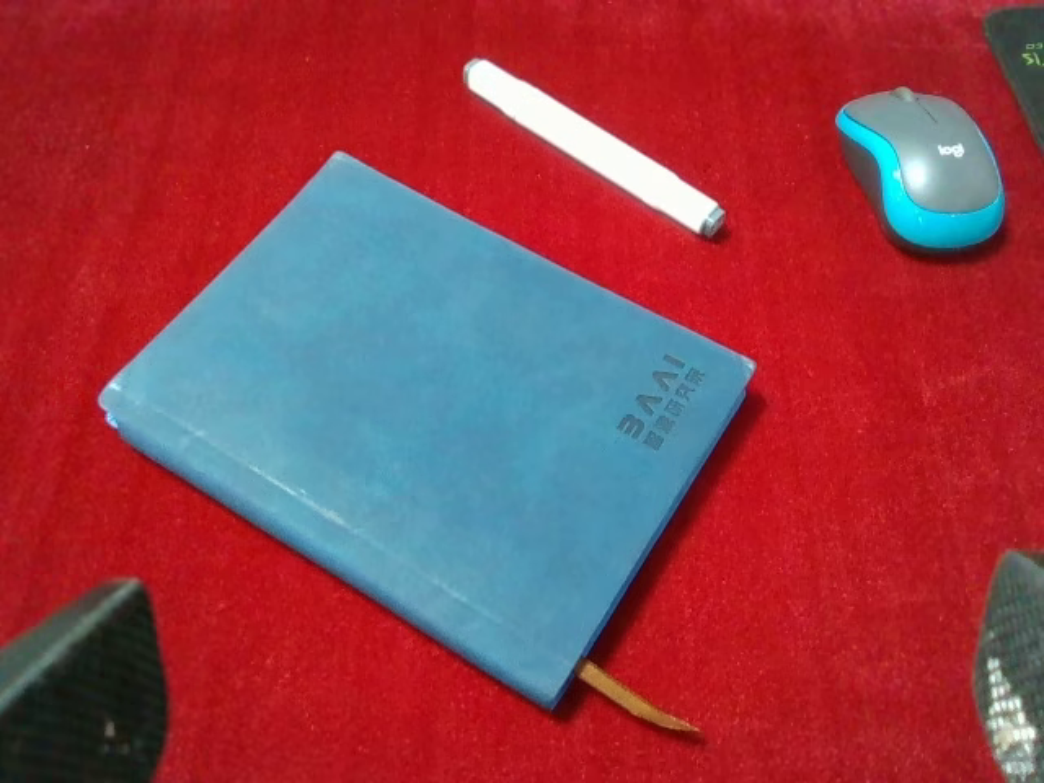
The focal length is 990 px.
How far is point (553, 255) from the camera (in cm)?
44.7
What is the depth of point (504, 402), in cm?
38.5
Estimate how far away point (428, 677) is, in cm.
34.7
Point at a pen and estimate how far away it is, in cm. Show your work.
Location: (591, 147)
Edges: (582, 163), (603, 128)
Size in the image = sqrt((603 - 582)^2 + (163 - 128)^2) = 41 px
True size: about 1.9 cm
Depth = focal length * true size / size in the image = 990 * 1.9 / 41 = 45.9 cm
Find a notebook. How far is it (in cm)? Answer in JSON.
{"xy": [433, 416], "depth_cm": 38.2}
